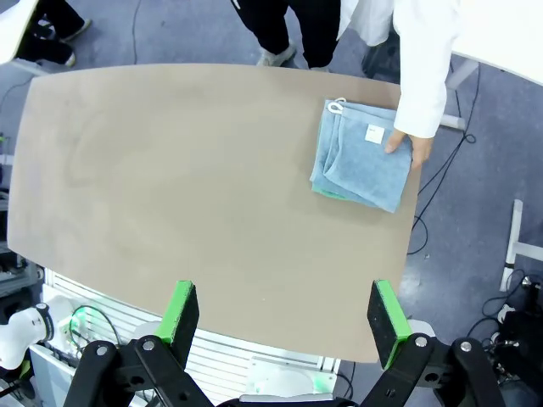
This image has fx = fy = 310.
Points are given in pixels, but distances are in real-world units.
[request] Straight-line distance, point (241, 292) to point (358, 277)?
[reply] approximately 24.8 centimeters
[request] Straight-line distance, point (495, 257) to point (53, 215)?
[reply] approximately 196.3 centimeters
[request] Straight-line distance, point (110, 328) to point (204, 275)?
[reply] approximately 50.0 centimeters
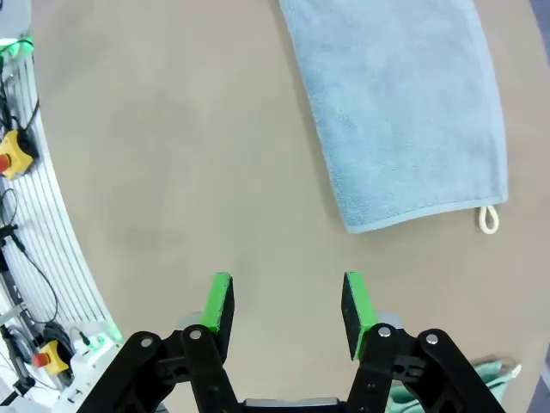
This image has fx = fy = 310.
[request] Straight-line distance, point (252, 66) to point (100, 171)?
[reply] approximately 21.0 centimeters
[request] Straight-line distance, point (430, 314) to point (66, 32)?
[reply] approximately 55.1 centimeters
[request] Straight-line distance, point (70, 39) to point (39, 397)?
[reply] approximately 112.3 centimeters
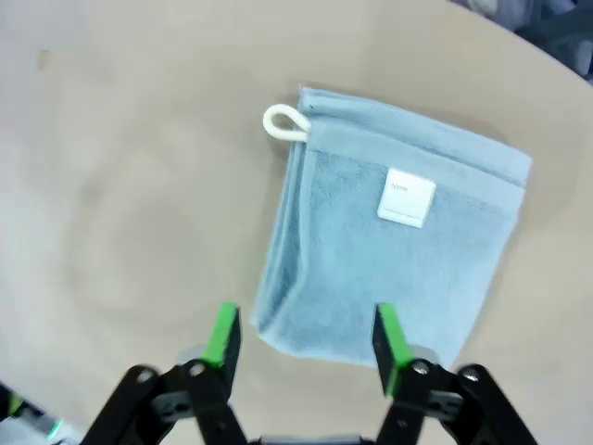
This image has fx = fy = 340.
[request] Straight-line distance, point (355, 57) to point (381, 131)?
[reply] approximately 5.2 centimeters
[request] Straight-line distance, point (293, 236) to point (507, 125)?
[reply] approximately 17.5 centimeters
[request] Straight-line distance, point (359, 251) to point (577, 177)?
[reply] approximately 20.2 centimeters
